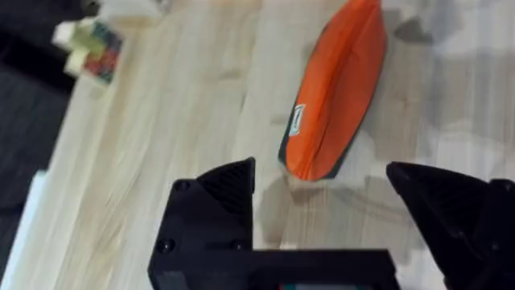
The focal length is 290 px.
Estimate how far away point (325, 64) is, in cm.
30.1
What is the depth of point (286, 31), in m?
0.430
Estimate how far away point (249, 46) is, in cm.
44.1
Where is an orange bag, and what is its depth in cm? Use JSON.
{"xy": [342, 72], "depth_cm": 30.0}
